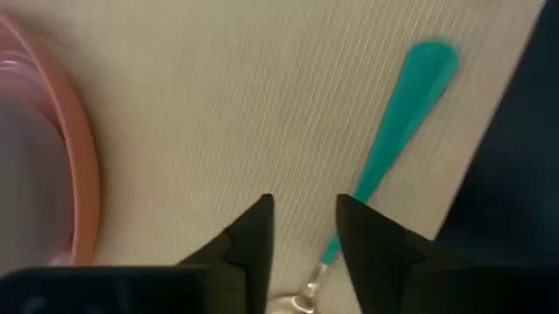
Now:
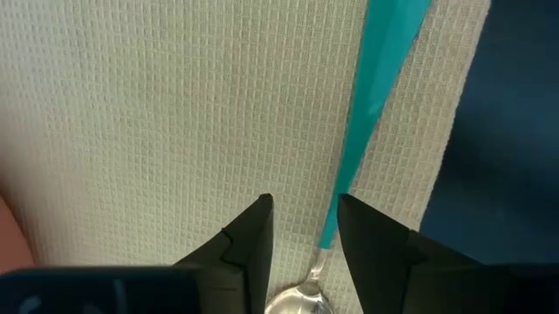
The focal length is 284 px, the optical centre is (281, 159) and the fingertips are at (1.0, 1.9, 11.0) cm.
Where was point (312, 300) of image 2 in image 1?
[307, 312]
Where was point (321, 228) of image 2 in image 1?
[325, 244]
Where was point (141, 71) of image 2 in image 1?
[219, 86]
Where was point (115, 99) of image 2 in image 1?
[194, 103]
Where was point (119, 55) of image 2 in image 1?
[207, 71]
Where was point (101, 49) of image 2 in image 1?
[196, 65]
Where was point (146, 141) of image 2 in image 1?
[206, 139]
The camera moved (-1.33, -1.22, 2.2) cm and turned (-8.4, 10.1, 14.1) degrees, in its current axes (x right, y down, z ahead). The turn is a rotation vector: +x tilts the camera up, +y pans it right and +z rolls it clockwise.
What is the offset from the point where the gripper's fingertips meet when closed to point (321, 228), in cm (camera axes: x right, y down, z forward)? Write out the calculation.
In image 1: (325, 244)
Lens distortion: small
Without the rotation = (325, 244) rotated by (8.4, -10.1, -14.1) degrees = (288, 193)
Shift in y = 193 - 228 = -35 px
Pixels from centre = 193 - 159 = 34 px
Depth = (focal length · move down - pixels from centre · move ahead) / shift = (284 · (-1.22) - 34 · 2.2) / (-35) = (-346.48 - 74.8) / (-35) = -421.28 / (-35) = 12.0 cm
Right of the camera = (x - centre x) · depth / focal length = (321 - 281) · 12.0 / 284 = 1.7 cm
Down from the camera = (y - centre y) · depth / focal length = (228 - 159) · 12.0 / 284 = 2.9 cm
From the fingertips = (right, down, depth) - fingertips = (1.7, 2.9, 12.0) - (1.0, 1.9, 11.0) = (0.7, 1.0, 1.0) cm
Between the fingers? maybe
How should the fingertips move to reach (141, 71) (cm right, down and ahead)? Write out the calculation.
In image 1: (219, 86)
Lens distortion: small
Without the rotation = (219, 86) rotated by (8.4, -10.1, -14.1) degrees = (136, 60)
Shift in y = 60 - 71 = -11 px
Pixels from centre = 60 - 159 = -99 px
Depth = (focal length · move down - pixels from centre · move ahead) / shift = (284 · (-1.22) - (-99) · 2.2) / (-11) = (-346.48 - (-217.8)) / (-11) = -128.68 / (-11) = 11.7 cm
Right of the camera = (x - centre x) · depth / focal length = (141 - 281) · 11.7 / 284 = -5.8 cm
Down from the camera = (y - centre y) · depth / focal length = (71 - 159) · 11.7 / 284 = -3.6 cm
From the fingertips = (right, down, depth) - fingertips = (-5.8, -3.6, 11.7) - (1.0, 1.9, 11.0) = (-6.8, -5.5, 0.7) cm
Between the fingers? no
